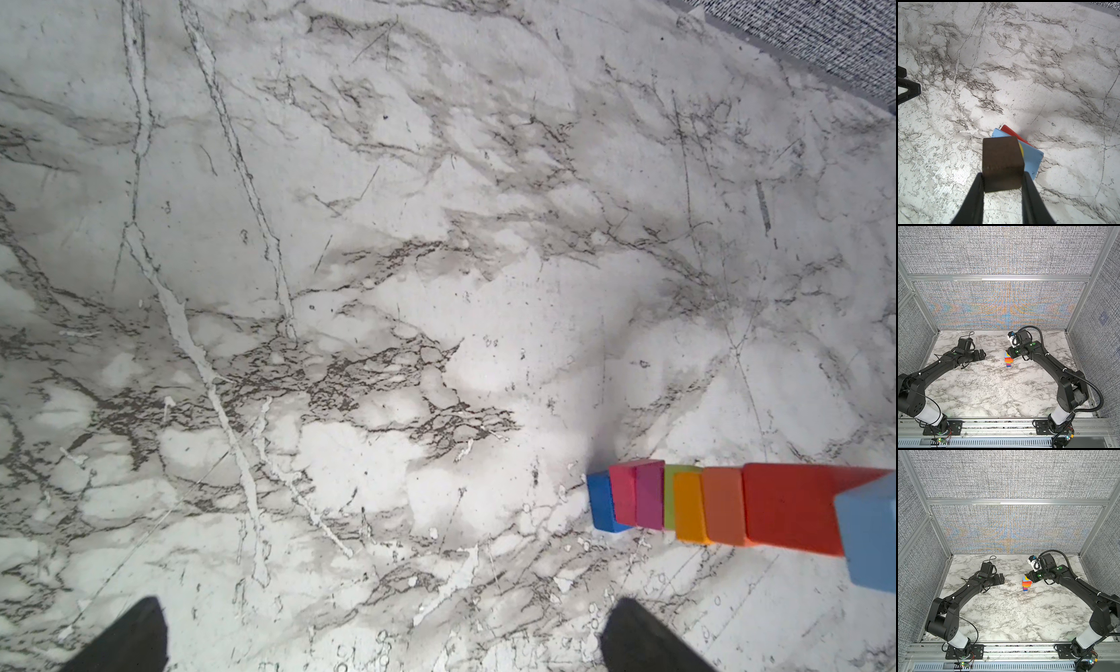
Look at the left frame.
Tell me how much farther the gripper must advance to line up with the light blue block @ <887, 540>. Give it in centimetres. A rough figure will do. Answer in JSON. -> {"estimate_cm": 4}
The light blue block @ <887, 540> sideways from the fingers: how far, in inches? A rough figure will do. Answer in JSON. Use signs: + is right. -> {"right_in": 6}
